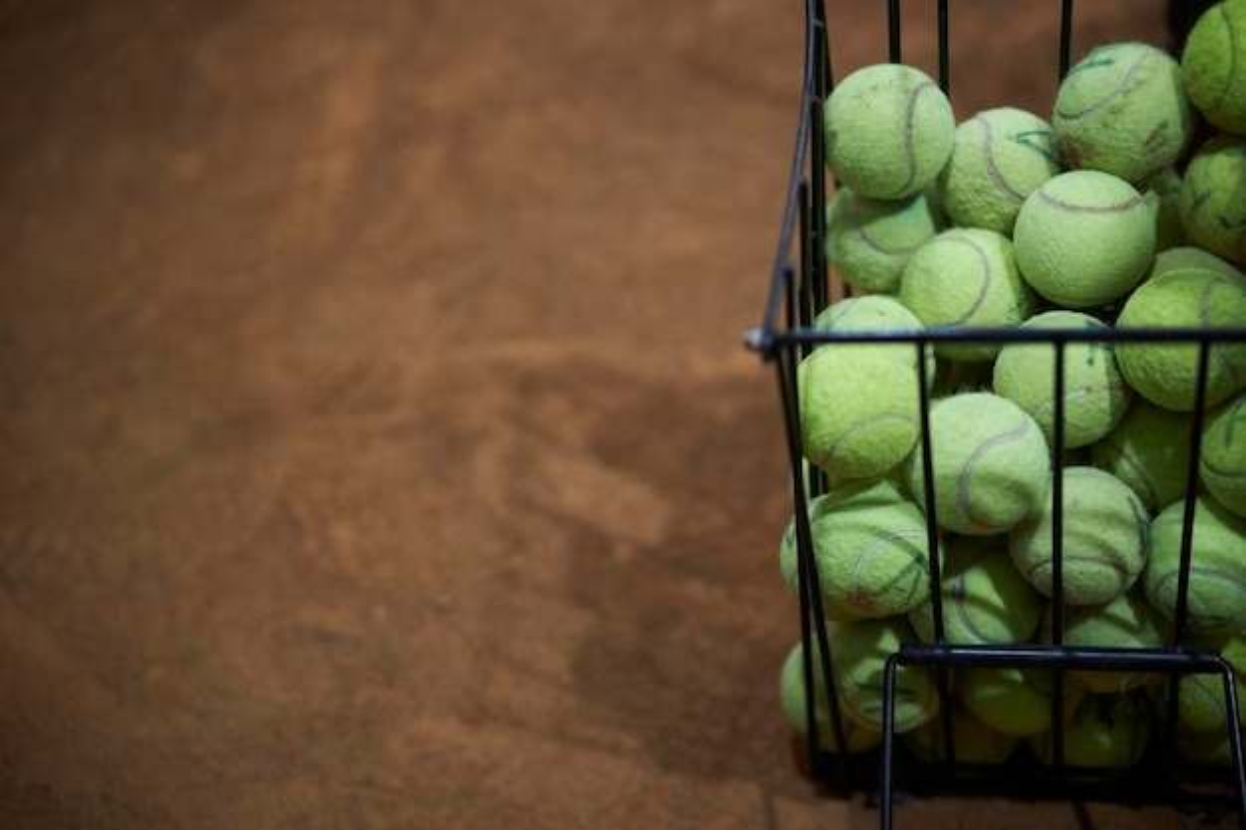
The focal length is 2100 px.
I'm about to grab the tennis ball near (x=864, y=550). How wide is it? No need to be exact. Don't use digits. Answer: Sixty-eight millimetres
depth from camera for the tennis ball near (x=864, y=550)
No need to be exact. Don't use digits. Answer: Nine hundred twenty-one millimetres
